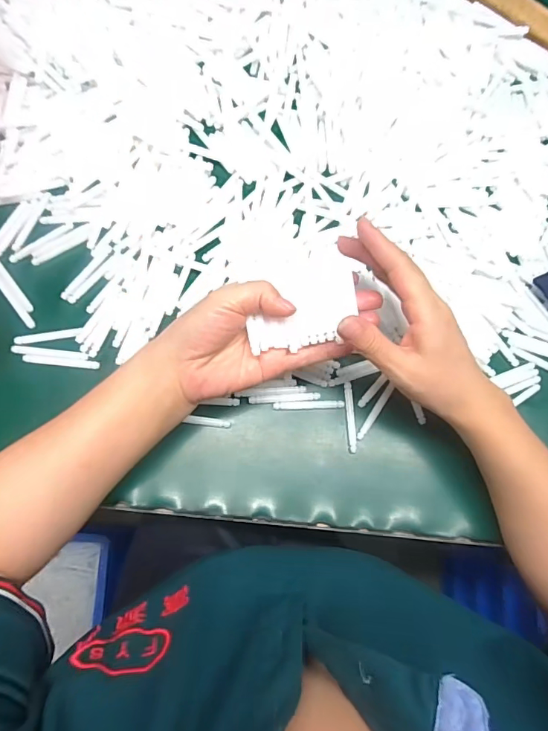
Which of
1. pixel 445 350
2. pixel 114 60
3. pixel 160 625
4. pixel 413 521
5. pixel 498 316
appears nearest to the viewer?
pixel 160 625

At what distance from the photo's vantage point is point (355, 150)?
437 millimetres

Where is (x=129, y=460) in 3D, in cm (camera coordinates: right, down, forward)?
(-10.2, 6.9, 33.0)

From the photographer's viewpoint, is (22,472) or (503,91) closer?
(22,472)

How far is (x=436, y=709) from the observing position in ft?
0.588

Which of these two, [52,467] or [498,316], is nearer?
[52,467]

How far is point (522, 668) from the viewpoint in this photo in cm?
22.4

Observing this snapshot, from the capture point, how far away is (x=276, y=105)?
17.53 inches

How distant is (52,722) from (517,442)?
305mm

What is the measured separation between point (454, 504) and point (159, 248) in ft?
1.083

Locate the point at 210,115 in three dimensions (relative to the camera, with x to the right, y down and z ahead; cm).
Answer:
(-5.7, -22.5, 44.2)

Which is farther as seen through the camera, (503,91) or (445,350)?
(503,91)

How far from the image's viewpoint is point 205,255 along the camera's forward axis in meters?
0.411

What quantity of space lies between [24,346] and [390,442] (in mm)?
309

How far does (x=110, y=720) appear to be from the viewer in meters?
0.192

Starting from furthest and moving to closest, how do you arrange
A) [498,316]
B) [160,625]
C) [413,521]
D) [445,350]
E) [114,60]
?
[114,60], [498,316], [413,521], [445,350], [160,625]

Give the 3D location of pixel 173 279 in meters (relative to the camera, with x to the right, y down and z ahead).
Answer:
(-0.084, -0.072, 0.405)

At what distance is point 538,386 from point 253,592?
11.53 inches

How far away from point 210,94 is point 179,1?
10.0cm

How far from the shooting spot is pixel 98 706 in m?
0.199

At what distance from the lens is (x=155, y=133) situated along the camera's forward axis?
1.424 feet

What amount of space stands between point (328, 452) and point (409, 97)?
33.9 centimetres

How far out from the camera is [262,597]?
0.870 feet
